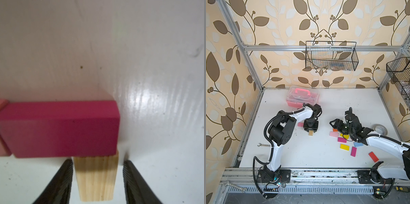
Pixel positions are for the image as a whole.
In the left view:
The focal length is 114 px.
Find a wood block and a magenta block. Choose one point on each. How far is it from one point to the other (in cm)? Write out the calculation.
Wood block: at (95, 178), depth: about 8.1 cm
Magenta block: at (59, 128), depth: about 5.6 cm
Offset in the image plane: about 4.2 cm
Depth offset = 8.1 - 5.6 = 2.5 cm
Straight-line distance = sqrt(offset in the image plane^2 + depth offset^2) = sqrt(4.2^2 + 2.5^2) = 4.9 cm
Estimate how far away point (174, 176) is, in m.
0.11
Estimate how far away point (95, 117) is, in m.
0.05
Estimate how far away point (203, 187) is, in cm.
12.6
